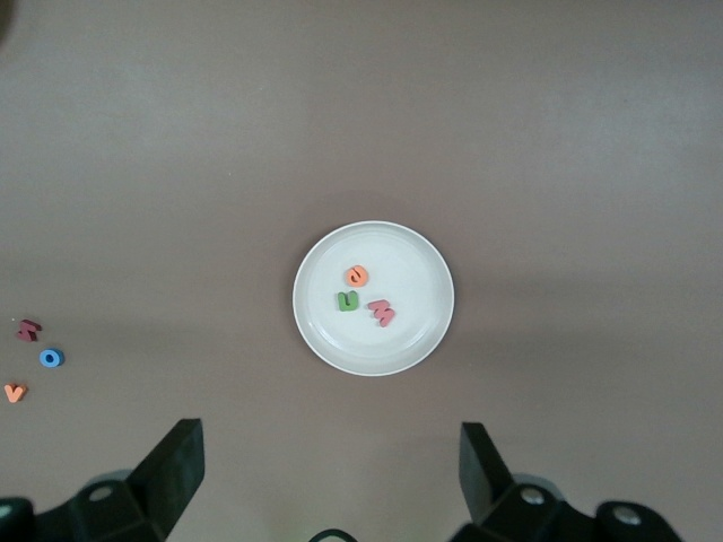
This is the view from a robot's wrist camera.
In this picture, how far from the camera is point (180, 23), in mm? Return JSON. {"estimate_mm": 493}
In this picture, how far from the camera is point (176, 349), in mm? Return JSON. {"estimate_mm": 572}
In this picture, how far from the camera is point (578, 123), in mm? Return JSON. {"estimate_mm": 523}
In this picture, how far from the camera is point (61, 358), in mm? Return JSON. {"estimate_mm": 569}
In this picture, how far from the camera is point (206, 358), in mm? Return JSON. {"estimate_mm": 576}
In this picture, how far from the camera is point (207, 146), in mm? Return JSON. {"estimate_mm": 520}
